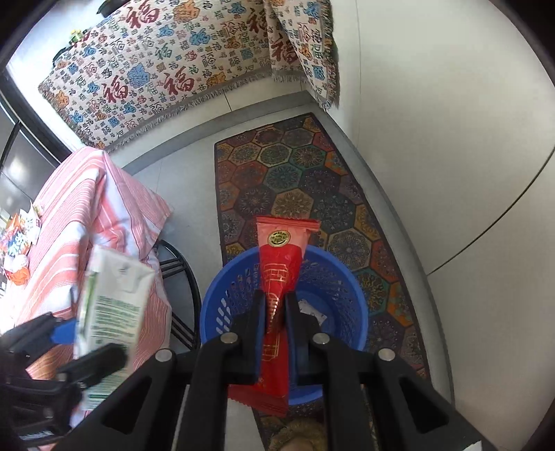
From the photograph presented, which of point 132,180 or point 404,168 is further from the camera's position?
point 132,180

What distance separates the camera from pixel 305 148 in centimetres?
76.2

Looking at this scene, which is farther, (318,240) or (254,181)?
(254,181)

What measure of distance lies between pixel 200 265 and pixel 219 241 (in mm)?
96

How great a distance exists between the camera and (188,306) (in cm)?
58.6

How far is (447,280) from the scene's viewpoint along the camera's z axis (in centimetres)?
30.8

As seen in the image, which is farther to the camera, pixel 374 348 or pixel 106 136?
pixel 106 136

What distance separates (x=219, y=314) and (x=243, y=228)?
359mm

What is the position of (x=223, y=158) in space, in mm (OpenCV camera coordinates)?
(-214, -336, 840)

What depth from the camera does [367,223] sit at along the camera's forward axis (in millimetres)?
575

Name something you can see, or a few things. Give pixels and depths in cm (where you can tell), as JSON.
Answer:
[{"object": "patterned cloth", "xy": [167, 76], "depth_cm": 56.3}, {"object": "blue basket", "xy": [336, 278], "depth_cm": 32.4}, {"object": "carton", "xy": [111, 298]}, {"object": "long red wrapper", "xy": [281, 264], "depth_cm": 10.9}, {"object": "pink striped cloth", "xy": [87, 215]}, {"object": "patterned rug", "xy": [295, 180], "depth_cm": 69.8}]

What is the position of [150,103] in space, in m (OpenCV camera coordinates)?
(-0.509, -0.556, 0.637)

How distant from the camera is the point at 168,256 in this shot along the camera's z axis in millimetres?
682

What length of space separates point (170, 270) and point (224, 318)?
386 millimetres

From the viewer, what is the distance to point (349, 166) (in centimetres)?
67.8

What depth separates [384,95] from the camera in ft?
1.053

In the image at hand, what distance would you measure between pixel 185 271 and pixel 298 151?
58.4 centimetres

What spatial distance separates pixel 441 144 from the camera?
0.780 feet
